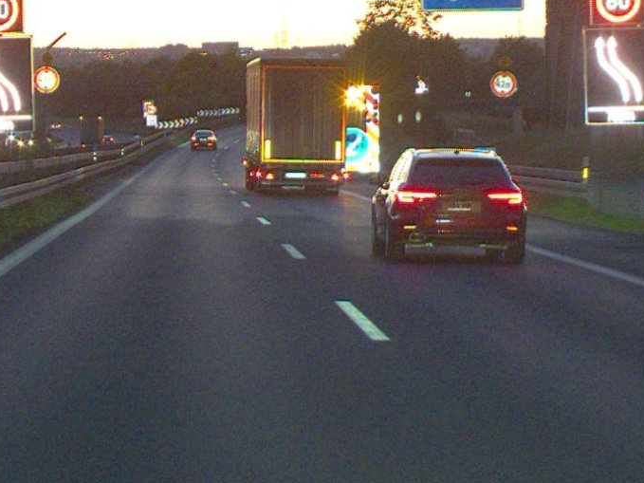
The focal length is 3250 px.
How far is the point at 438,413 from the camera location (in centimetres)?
1796

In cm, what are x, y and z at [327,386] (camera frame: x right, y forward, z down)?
(3, 2003, 89)

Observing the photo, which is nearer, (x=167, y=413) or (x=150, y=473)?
(x=150, y=473)

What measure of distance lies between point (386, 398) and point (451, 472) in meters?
4.23

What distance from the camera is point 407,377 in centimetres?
2058

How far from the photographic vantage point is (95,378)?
66.2 ft

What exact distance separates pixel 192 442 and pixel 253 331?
9.20 metres

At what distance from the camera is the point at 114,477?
14.4 m

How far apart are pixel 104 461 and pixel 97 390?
4.21 metres

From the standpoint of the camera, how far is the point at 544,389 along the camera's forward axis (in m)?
19.7

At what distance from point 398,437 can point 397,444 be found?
1.55 feet

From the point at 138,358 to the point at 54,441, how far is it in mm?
6204

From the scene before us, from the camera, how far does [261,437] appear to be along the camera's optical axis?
649 inches

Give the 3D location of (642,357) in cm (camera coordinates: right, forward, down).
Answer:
(226, 2301, 81)

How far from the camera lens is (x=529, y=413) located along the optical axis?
708 inches

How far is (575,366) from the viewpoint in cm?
2174

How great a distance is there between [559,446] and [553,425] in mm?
1159

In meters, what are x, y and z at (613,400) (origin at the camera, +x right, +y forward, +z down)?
(1.71, 19.20, 0.93)

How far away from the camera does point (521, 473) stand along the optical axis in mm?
14853
